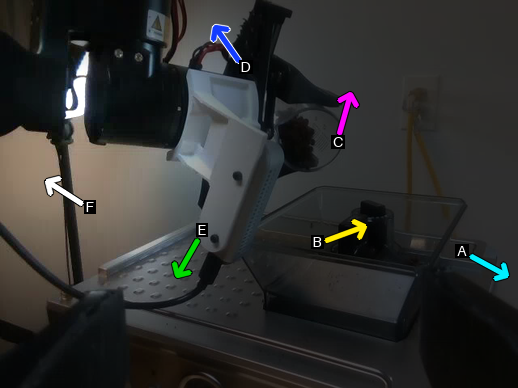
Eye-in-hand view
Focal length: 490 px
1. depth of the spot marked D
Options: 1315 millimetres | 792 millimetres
1315 millimetres
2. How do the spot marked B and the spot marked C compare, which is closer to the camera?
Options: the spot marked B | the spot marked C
the spot marked B
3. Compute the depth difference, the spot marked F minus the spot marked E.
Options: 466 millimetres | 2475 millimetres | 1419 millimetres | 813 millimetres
1419 millimetres
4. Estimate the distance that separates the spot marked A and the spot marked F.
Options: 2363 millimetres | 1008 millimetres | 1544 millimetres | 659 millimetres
1544 millimetres
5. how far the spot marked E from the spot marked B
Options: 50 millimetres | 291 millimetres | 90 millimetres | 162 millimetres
162 millimetres
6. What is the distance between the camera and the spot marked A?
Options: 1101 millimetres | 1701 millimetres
1101 millimetres
